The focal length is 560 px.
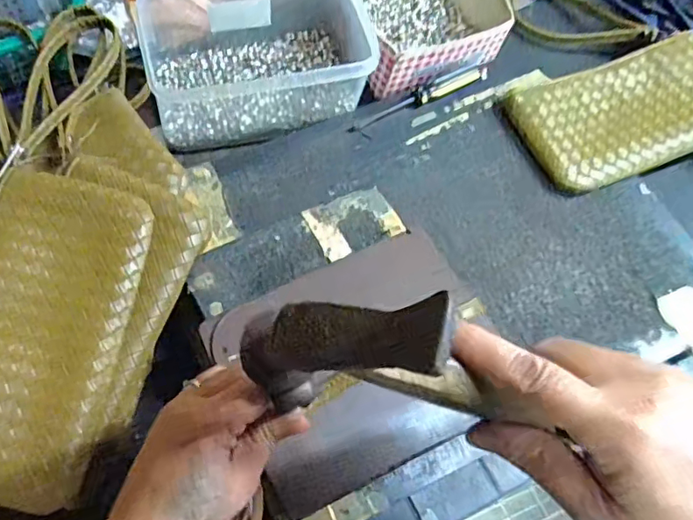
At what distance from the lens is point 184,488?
0.25 meters

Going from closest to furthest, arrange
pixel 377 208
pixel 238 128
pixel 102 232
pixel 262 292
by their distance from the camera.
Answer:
1. pixel 102 232
2. pixel 262 292
3. pixel 377 208
4. pixel 238 128

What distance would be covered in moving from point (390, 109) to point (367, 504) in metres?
0.34

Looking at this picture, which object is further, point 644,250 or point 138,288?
point 644,250

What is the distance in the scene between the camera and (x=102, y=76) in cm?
41.6

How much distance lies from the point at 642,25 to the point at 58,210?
577 millimetres

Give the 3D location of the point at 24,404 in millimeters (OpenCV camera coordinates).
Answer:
(-198, 89, 311)

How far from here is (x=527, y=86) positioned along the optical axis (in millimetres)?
551

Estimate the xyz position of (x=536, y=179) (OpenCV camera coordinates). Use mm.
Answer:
(155, -67, 527)

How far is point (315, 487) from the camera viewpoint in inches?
13.01

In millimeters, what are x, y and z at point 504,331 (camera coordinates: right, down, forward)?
(116, 57, 463)

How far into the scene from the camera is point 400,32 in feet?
1.98

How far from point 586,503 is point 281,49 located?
1.576 feet

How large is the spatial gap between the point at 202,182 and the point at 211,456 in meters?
0.27

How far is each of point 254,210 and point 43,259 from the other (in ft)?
0.58

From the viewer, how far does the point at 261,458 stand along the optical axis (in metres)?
0.28

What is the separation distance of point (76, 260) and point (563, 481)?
296mm

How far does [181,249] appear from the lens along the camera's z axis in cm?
37.5

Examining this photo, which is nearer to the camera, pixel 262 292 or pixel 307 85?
pixel 262 292

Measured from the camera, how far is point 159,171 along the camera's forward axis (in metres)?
0.41

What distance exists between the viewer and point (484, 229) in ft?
1.63

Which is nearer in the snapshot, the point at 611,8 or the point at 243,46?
the point at 243,46

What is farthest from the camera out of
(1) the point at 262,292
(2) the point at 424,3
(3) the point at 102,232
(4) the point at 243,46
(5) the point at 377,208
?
(2) the point at 424,3
